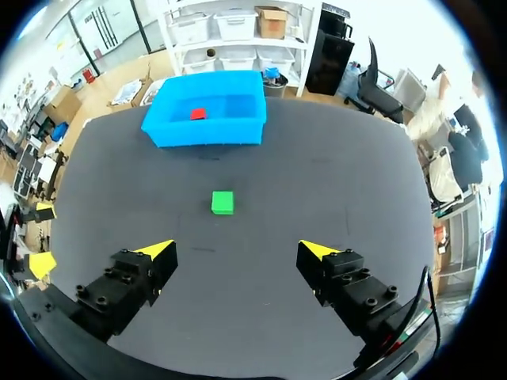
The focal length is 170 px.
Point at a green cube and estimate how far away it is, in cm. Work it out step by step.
Pixel: (223, 202)
Opposite edges: (211, 203), (234, 203)
Apparent size = 234 - 211 = 23 px
Actual size ≈ 3.4 cm
Distance from the camera = focal length × actual size / apparent size = 170 × 3.4 / 23 = 25.1 cm
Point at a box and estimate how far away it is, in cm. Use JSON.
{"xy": [206, 134], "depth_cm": 28.1}
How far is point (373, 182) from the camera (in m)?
0.275
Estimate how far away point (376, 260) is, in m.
0.214
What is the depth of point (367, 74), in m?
0.801
